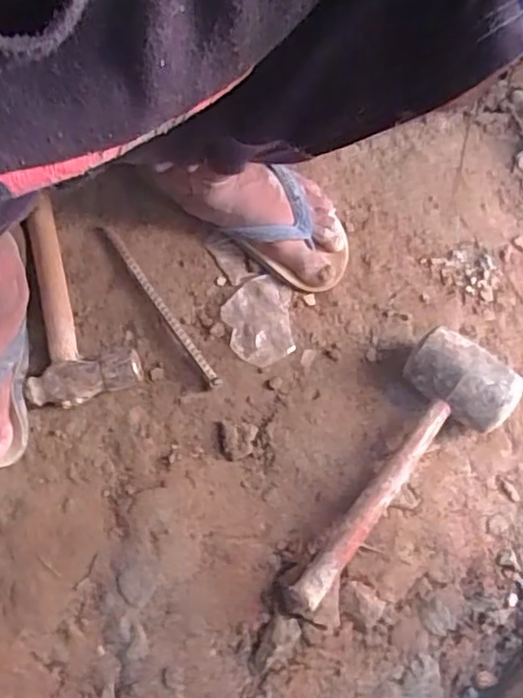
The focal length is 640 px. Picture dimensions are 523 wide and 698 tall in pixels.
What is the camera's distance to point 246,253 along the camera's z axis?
0.703 m

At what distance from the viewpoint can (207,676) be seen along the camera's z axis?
549 mm

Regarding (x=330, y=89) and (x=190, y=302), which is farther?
(x=190, y=302)

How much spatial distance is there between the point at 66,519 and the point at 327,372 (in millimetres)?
296

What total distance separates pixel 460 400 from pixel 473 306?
14.9 cm

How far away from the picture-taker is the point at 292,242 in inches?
26.47

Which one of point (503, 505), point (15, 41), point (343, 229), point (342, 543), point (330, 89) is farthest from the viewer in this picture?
point (343, 229)

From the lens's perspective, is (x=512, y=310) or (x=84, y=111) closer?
(x=84, y=111)

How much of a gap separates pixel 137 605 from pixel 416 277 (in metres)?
0.444

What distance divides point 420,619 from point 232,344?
0.320 meters

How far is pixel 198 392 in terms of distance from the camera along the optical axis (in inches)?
25.32

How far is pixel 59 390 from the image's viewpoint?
0.620 metres

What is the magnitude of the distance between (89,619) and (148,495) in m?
0.121

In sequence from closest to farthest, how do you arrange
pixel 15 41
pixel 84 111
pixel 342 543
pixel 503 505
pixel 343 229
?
pixel 15 41 → pixel 84 111 → pixel 342 543 → pixel 503 505 → pixel 343 229

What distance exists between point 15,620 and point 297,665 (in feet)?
0.845

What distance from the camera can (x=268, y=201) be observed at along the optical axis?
0.665 meters

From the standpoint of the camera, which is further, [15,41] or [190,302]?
[190,302]

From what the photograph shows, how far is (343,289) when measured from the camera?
2.312ft

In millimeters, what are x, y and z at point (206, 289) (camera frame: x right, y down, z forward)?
(-60, -64, 690)

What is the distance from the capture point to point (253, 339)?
0.672 m

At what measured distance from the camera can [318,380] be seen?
66.3cm

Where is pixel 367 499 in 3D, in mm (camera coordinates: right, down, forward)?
(95, 136, 580)

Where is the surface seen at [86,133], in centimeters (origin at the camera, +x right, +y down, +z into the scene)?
(-7.1, -8.7, 25.9)
